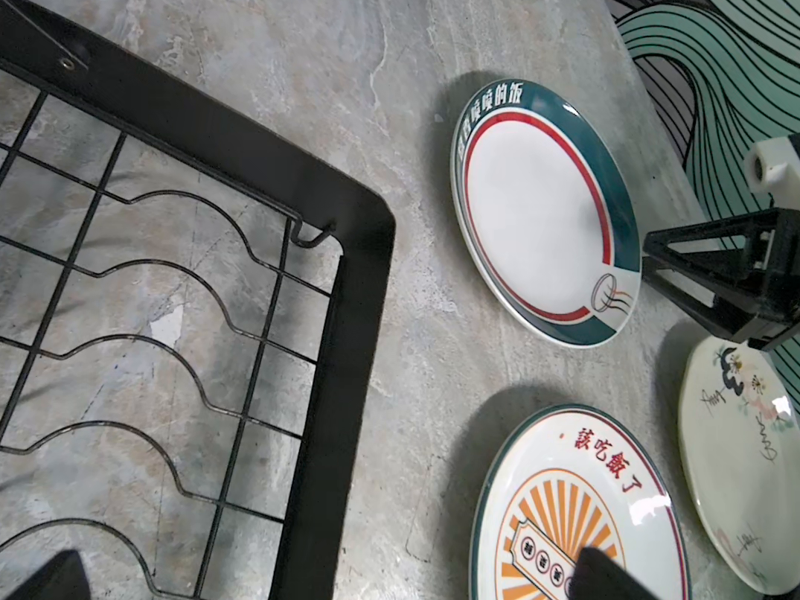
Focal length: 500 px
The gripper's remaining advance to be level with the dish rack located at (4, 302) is 0.120 m.
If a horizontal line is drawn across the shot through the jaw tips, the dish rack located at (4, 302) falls above it.
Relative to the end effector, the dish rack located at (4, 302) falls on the left.
